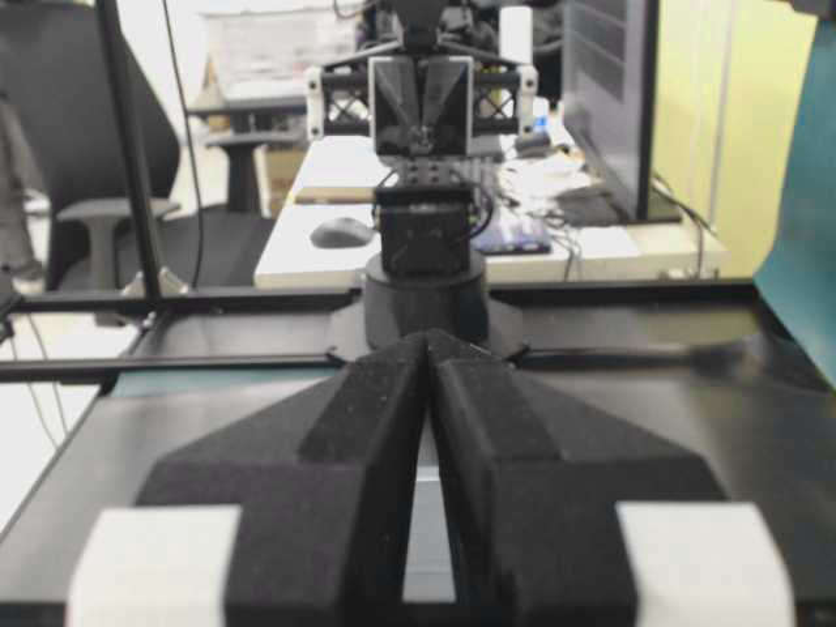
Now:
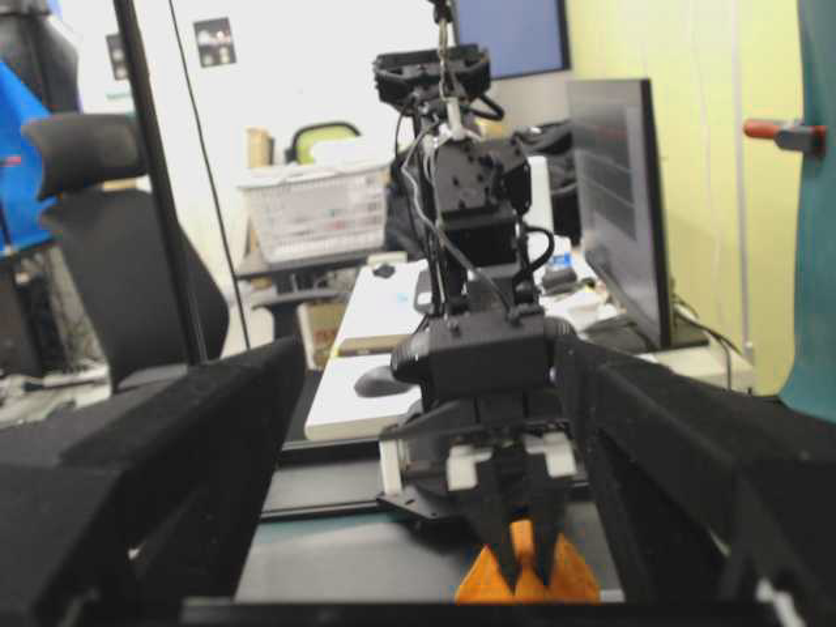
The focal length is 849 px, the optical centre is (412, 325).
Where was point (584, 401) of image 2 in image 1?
on the gripper
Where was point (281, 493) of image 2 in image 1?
[224, 341]
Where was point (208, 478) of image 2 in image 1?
on the gripper
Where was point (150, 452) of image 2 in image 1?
on the gripper
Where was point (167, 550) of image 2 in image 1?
on the gripper
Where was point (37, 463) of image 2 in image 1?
on the gripper
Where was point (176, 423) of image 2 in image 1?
on the gripper
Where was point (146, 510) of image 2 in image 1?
on the gripper
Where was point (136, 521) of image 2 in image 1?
on the gripper
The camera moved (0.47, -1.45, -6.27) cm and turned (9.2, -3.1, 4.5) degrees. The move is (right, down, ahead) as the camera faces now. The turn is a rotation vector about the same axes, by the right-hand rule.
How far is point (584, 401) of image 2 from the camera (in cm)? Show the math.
Same point in image 1: it moves with the camera, so can't triangulate
Depth ≈ 13.8 cm
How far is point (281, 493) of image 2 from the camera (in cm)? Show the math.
Same point in image 1: (224, 341)
Lens distortion: small
With the camera's turn undone = (224, 341) rotated by (-9.2, 3.1, -4.5) degrees = (276, 491)
Parallax in x = 276 - 281 = -5 px, too small to triangulate
Depth ≈ 85.6 cm
